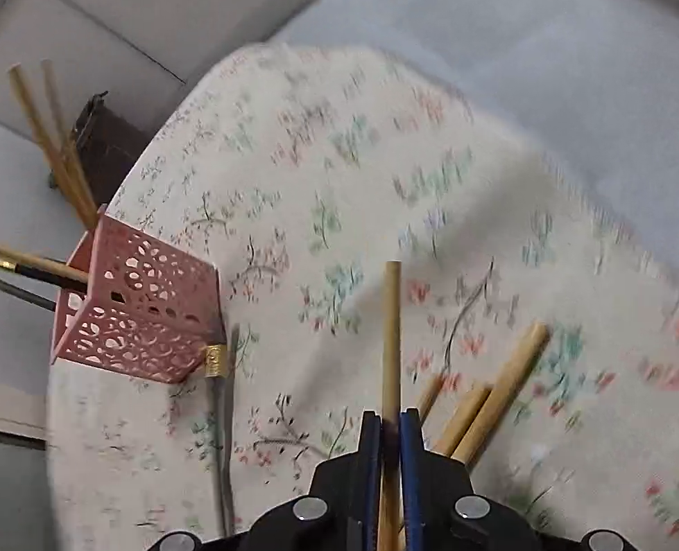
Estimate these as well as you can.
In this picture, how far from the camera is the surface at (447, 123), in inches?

The surface at (447, 123) sits about 8 in away.

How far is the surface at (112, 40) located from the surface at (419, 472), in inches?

Just about 48 in.

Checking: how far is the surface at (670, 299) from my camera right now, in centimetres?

About 13 cm.

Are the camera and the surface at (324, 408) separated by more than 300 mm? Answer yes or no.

no

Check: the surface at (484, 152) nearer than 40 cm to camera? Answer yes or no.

yes

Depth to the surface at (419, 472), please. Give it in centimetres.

Close to 9 cm.

